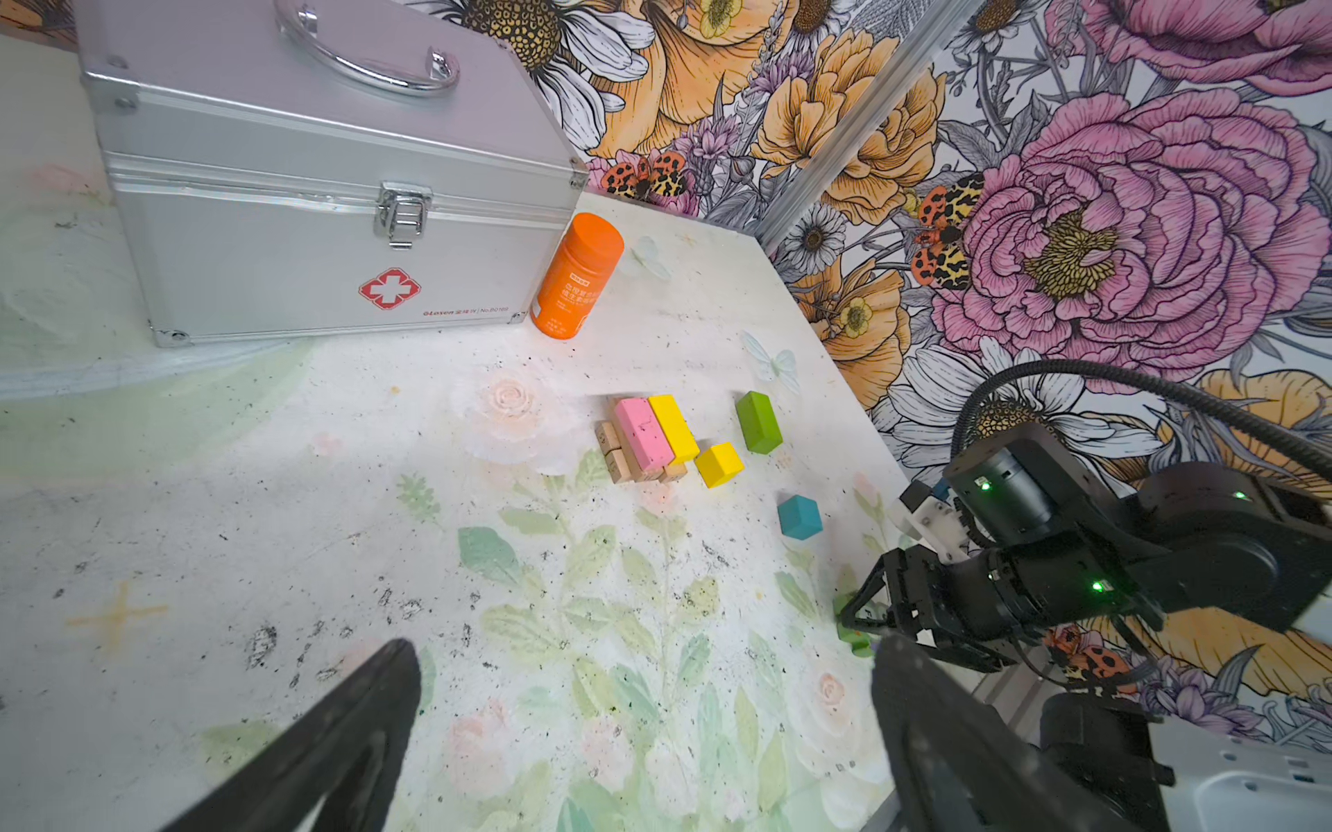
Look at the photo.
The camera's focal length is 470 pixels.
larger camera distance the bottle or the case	the bottle
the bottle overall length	4.6 inches
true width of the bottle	1.9 inches
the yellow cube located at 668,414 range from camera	17.0 inches
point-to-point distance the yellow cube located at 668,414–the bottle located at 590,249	6.0 inches
